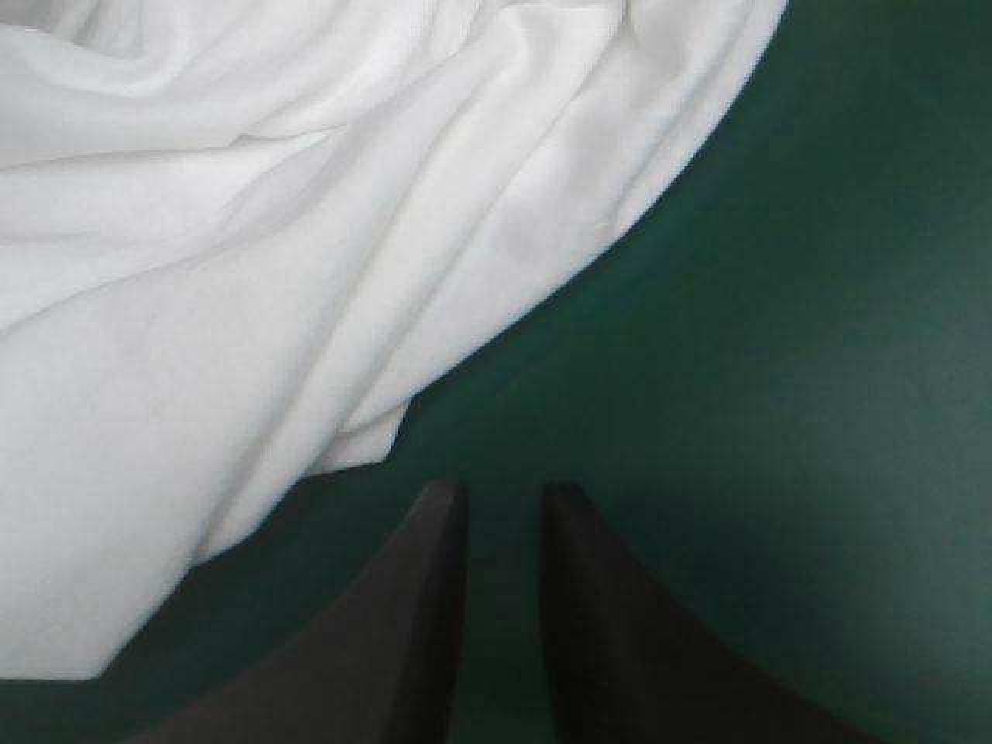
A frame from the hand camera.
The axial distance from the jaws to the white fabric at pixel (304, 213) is 0.063 m.
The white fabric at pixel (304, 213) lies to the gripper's left.
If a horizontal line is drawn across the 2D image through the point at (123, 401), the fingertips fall below it.
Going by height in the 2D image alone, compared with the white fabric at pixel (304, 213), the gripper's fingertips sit lower.
